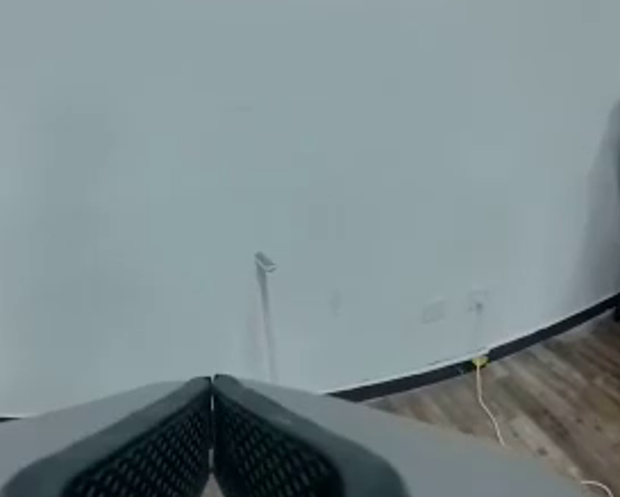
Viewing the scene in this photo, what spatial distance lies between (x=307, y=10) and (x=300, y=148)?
426mm

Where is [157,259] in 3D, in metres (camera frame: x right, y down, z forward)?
(-0.471, 0.043, 1.003)

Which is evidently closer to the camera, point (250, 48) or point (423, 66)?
point (250, 48)

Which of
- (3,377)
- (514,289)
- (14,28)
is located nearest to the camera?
(14,28)

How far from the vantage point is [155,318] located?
1059 millimetres

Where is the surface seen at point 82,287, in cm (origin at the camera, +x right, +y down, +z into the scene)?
(-72.8, 14.5, 96.0)

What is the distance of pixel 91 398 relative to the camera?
1086mm

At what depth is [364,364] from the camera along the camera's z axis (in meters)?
1.328

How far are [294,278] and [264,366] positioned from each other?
1.162 feet

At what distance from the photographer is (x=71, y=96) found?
2.559 feet

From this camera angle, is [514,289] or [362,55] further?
[514,289]

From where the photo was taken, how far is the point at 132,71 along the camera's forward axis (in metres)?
0.814

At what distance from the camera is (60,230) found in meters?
0.887

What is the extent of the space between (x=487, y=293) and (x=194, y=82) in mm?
1332

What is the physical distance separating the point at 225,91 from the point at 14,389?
137.5 cm

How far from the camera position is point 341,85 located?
992 mm

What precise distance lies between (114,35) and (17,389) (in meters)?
1.360

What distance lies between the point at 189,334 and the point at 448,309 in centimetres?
97.0

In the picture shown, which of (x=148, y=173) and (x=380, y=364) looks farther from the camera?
(x=380, y=364)

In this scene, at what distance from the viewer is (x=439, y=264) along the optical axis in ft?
4.183

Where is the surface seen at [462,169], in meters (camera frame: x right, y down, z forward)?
(0.540, -0.265, 1.187)

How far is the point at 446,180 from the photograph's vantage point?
118.2cm

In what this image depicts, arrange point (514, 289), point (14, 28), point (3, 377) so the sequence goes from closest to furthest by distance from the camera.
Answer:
point (14, 28) < point (3, 377) < point (514, 289)
